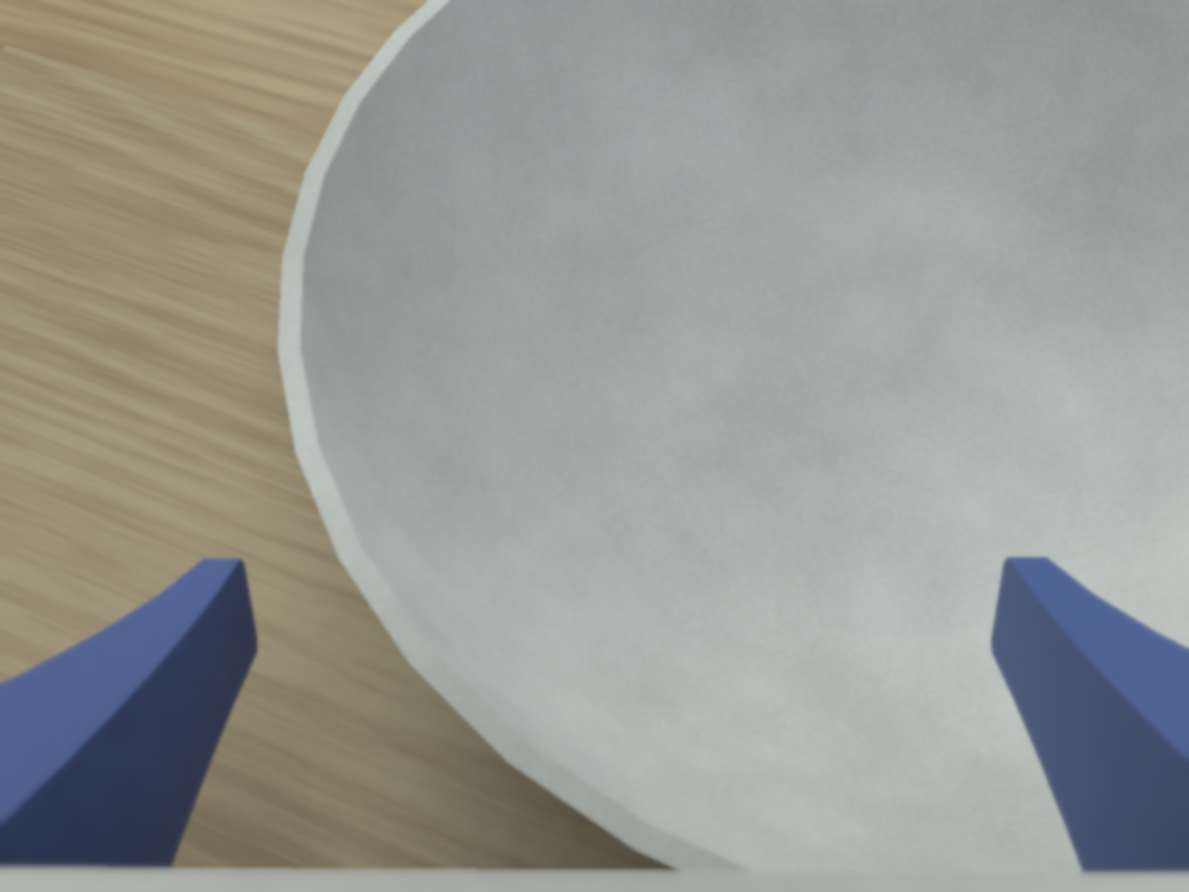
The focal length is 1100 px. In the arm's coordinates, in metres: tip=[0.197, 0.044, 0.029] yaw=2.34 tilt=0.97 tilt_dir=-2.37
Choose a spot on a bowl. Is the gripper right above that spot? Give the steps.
Bowl: at (752, 395)
Going straight down, the gripper lands at: (622, 689)
Gap right in the image ≈ 0.025 m
Gap up in the image ≈ 0.065 m
Image right, in the arm's axes = (cos(yaw), sin(yaw)) = (cos(2.34), sin(2.34)) = (-0.696, 0.718)
Image up, in the arm's axes = (-sin(yaw), cos(yaw)) = (-0.718, -0.696)
Move = gap right × image right + gap up × image up = 0.025 × (-0.696, 0.718) + 0.065 × (-0.718, -0.696) = (-0.064, -0.027) m
Target = tip + move = (0.197, 0.044) + (-0.064, -0.027) = (0.133, 0.017) m
Length of the move = √((-0.064)² + (-0.027)²) = 0.069 m
Lined up (within 0.02 m)? 0.069 ≥ 0.02, so no
